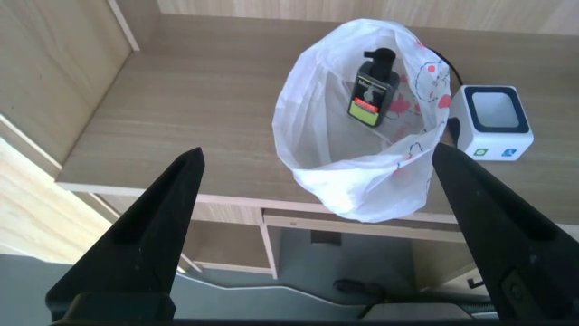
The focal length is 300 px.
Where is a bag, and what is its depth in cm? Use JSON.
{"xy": [363, 172], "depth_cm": 37.1}
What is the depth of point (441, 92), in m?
0.44
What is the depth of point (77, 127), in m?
0.49
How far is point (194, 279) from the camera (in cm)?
102.9
